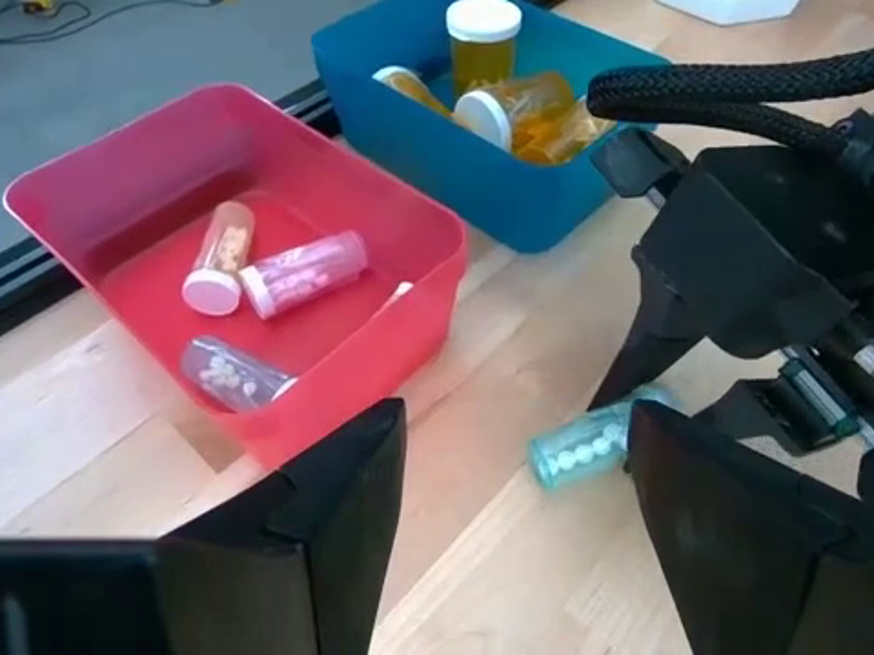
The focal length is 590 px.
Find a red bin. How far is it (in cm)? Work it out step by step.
Location: (75, 182)
Endpoints: (139, 119), (400, 385)
Size in the image = sqrt((400 - 139)^2 + (385 - 119)^2) = 373 px
True size: about 18.6 cm
Distance from the camera = focal length * true size / size in the image = 590 * 18.6 / 373 = 29.4 cm
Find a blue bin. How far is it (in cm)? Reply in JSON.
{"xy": [359, 53], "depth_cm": 36.6}
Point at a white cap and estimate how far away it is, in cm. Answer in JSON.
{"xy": [485, 28], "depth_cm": 35.5}
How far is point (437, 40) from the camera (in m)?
0.407
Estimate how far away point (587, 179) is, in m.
0.308
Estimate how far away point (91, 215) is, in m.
0.293
